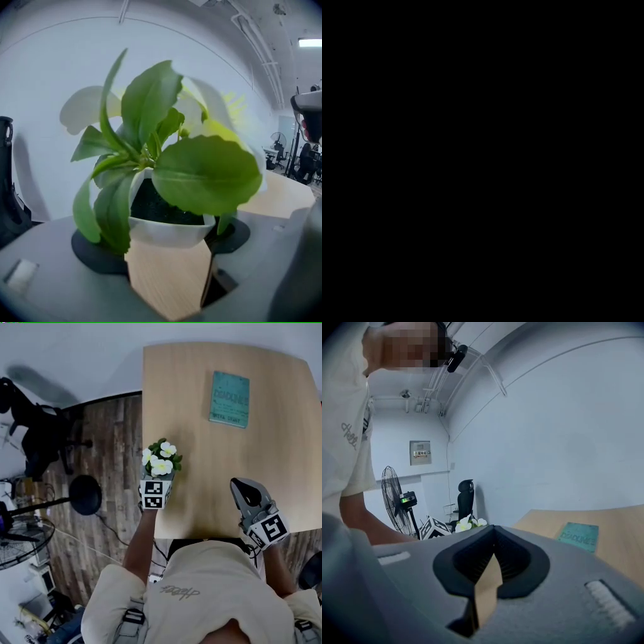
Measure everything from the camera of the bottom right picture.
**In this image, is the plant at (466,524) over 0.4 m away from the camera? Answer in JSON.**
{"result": false}

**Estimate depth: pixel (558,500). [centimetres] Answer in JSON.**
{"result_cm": 61.8}

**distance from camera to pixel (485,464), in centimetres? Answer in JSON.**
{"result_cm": 124.4}

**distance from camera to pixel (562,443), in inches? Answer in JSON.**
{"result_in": 20.7}

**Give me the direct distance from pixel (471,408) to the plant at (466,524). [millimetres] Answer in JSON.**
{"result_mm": 1678}

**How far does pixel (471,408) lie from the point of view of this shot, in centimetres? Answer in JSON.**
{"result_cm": 130.3}

